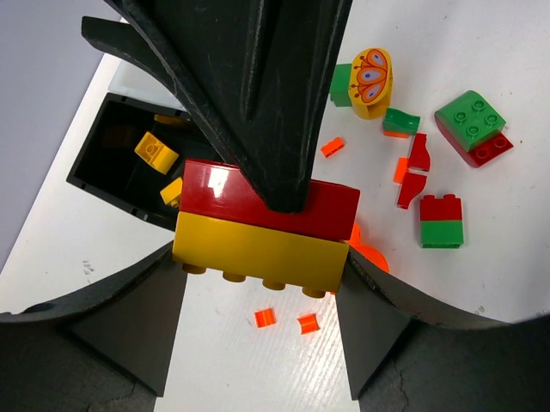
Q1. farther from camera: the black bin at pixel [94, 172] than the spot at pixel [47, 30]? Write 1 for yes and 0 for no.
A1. 0

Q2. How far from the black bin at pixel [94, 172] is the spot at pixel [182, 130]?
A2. 120 mm.

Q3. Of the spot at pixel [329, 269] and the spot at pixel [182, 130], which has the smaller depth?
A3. The spot at pixel [329, 269].

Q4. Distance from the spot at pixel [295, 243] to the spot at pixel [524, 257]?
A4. 254 mm.

